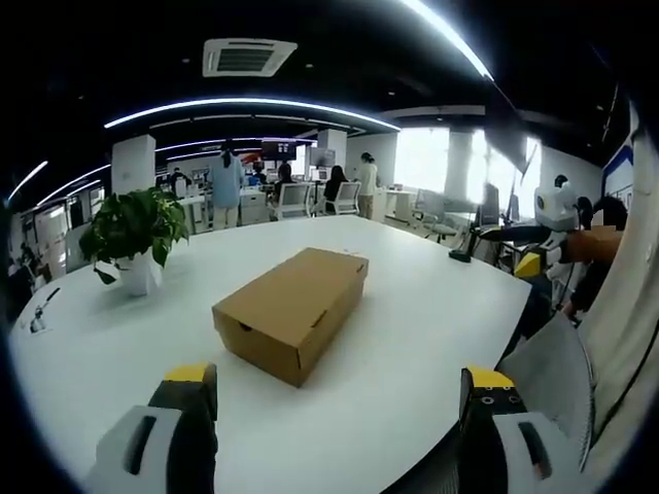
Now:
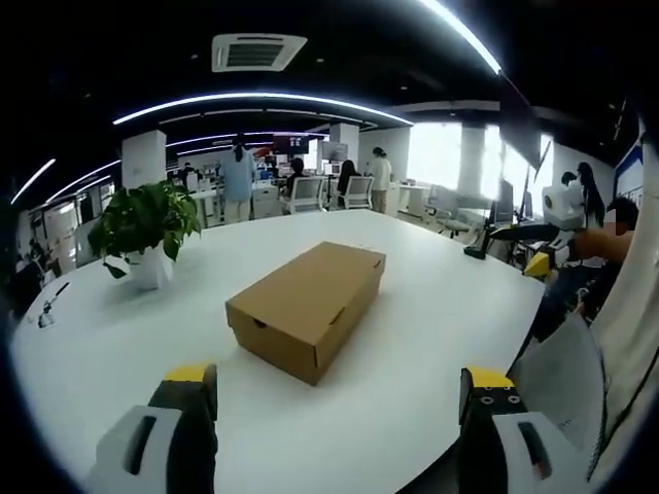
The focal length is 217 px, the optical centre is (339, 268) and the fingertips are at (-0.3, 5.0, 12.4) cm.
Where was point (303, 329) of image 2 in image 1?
[286, 332]
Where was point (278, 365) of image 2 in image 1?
[262, 367]
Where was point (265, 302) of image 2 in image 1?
[250, 306]
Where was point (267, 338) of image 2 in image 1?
[251, 341]
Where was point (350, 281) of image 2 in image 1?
[333, 285]
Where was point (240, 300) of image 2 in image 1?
[226, 304]
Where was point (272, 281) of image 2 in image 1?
[257, 286]
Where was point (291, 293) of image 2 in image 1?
[275, 298]
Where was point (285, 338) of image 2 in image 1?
[269, 340]
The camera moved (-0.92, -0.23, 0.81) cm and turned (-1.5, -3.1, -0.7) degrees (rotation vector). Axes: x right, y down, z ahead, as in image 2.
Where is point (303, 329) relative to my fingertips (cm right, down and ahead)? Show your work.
Same point in image 1: (286, 332)
Lens distortion: small
Without the rotation = (286, 332) rotated by (1.5, 3.1, 0.7) degrees = (298, 325)
Disparity in x = 298 − 303 = -5 px, too small to triangulate
Depth ≈ 24.9 cm
Right of the camera ≈ -4.3 cm
Down from the camera ≈ 7.3 cm
Offset = (right, down, depth) − fingertips = (-4.3, 7.3, 24.9) − (-0.3, 5.0, 12.4) = (-4.0, 2.3, 12.5) cm
Between the fingers? no
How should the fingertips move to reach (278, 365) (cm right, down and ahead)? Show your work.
Same point in image 1: (262, 367)
Lens distortion: too large to triangulate
Depth ≈ 28.9 cm
Right of the camera ≈ -9.0 cm
Down from the camera ≈ 14.4 cm
Offset = (right, down, depth) − fingertips = (-9.0, 14.4, 28.9) − (-0.3, 5.0, 12.4) = (-8.7, 9.4, 16.5) cm
Between the fingers? no
